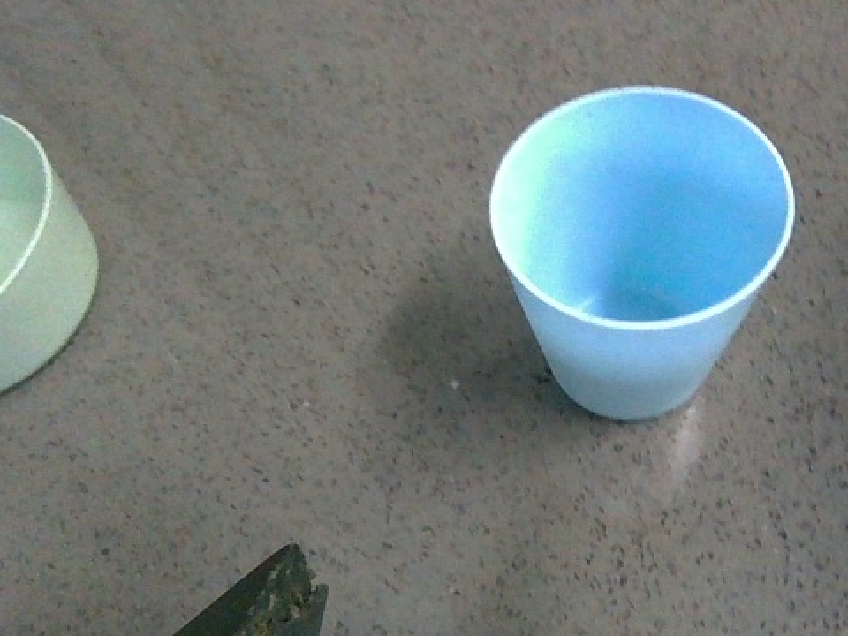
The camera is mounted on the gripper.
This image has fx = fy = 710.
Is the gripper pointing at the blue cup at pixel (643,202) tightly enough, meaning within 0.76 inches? No
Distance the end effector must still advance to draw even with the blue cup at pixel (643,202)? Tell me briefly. Looks like 5.6 inches.
